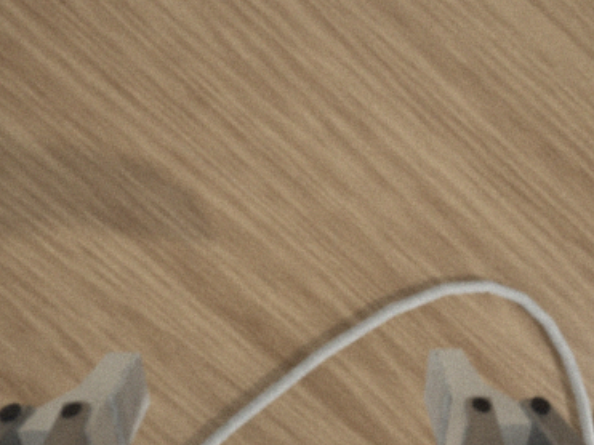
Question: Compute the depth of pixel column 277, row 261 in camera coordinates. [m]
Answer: 0.21 meters

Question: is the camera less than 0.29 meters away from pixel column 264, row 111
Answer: yes

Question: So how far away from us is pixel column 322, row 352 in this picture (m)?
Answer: 0.20 meters

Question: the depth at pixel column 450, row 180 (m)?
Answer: 0.20 meters

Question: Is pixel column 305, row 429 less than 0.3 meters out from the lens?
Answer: yes

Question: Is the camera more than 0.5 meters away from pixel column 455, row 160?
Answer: no

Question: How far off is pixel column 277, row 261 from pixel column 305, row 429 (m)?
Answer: 0.08 meters

